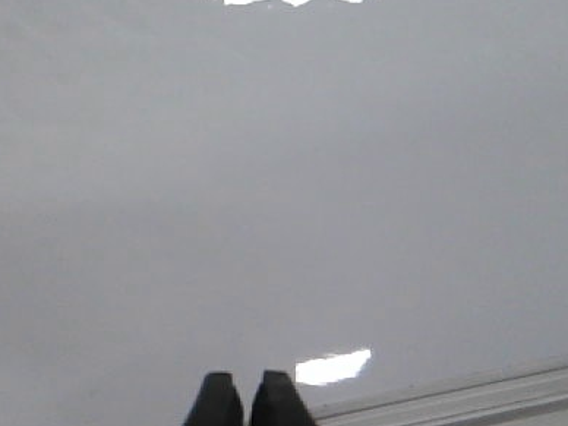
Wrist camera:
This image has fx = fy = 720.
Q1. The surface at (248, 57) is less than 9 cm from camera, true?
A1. no

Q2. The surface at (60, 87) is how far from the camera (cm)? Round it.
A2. It's 20 cm away.

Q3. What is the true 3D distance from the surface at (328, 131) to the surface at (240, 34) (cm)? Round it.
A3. I get 4 cm.

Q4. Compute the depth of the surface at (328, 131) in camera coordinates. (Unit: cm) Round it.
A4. It's roughly 21 cm from the lens.

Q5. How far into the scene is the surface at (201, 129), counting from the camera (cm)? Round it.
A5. Depth: 21 cm.

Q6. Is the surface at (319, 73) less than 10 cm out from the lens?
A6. no

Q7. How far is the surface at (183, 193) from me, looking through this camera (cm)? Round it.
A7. Around 20 cm.

